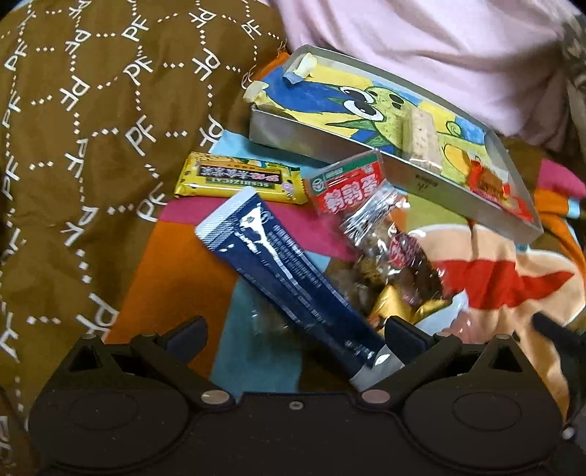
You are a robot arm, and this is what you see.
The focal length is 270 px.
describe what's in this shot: A black gripper is over a pile of small wrapped packets on colourful cloth, next to a metal tray with a cartoon picture inside and a brown patterned cloth.
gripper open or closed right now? Open
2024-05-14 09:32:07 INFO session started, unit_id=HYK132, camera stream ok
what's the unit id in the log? HYK132
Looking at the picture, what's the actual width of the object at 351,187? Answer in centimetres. Approx. 4 cm
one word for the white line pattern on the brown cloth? Zigzag
